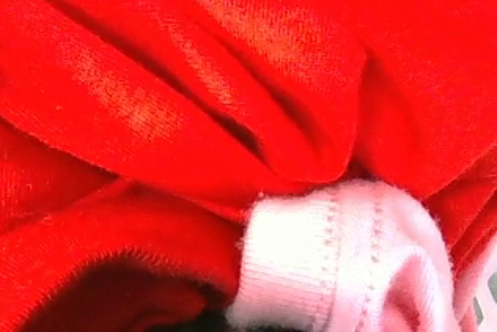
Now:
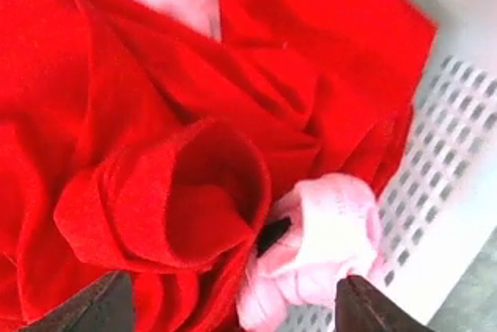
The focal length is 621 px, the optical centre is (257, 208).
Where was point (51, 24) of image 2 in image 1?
out of view
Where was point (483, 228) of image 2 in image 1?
out of view
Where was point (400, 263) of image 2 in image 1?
out of view
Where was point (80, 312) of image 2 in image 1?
on the gripper
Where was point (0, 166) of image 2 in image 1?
out of view
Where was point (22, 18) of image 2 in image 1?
out of view
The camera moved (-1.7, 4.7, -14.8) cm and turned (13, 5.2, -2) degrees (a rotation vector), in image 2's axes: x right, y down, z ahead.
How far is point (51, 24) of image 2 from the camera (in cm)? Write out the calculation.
Match in image 1: out of view, so can't triangulate
Depth by eye: about 19.9 cm
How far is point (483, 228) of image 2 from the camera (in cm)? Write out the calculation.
Match in image 1: out of view, so can't triangulate
Depth by eye: about 22.4 cm
